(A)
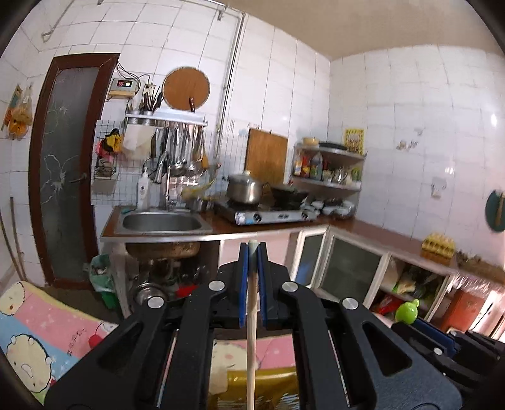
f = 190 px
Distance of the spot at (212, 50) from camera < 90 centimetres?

no

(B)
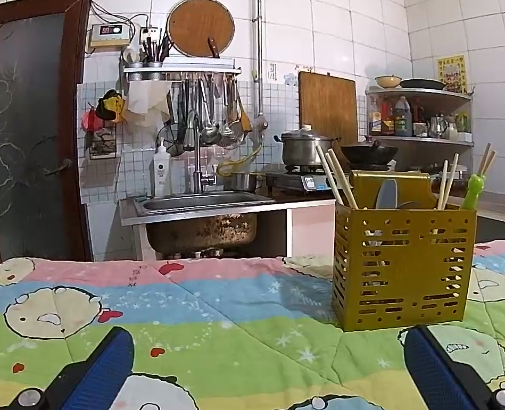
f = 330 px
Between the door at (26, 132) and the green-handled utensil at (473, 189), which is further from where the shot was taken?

the door

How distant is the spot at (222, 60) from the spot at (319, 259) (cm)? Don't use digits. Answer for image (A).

one hundred eighty-seven centimetres

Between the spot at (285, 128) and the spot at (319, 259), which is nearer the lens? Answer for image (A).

the spot at (319, 259)

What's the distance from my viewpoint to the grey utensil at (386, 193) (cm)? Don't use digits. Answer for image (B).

thirty-six centimetres

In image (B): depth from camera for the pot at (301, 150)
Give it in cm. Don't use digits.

one hundred forty-nine centimetres

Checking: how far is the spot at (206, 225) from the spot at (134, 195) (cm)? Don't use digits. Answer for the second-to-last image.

sixty-two centimetres

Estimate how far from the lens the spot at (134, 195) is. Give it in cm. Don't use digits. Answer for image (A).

one hundred twenty-one centimetres

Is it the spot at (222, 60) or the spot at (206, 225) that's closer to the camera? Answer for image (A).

the spot at (206, 225)

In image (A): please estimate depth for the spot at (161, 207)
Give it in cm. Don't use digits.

one hundred thirty centimetres

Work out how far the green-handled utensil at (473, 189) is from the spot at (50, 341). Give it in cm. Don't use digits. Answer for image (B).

forty-eight centimetres

